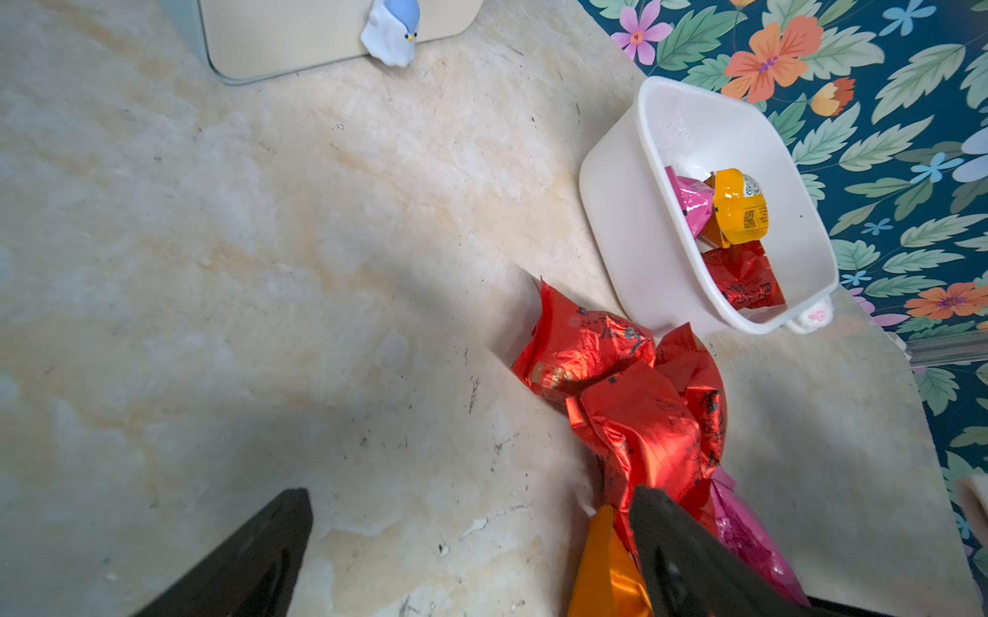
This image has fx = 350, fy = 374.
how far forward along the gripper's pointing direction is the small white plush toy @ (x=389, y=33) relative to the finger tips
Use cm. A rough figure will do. approximately 15 centimetres
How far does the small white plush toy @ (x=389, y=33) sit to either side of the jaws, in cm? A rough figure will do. left: 4 centimetres
